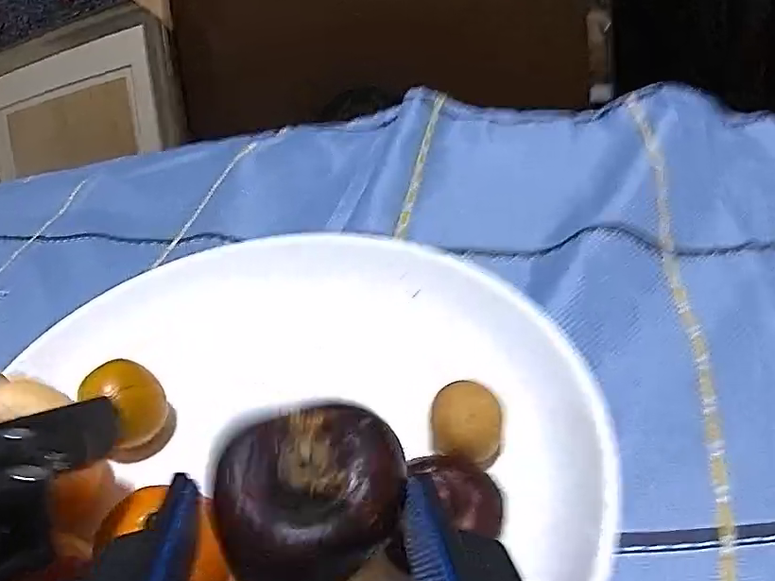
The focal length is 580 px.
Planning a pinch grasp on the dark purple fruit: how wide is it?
4.1 cm

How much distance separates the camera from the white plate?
26.3 cm

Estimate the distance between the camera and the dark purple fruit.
11.0 cm

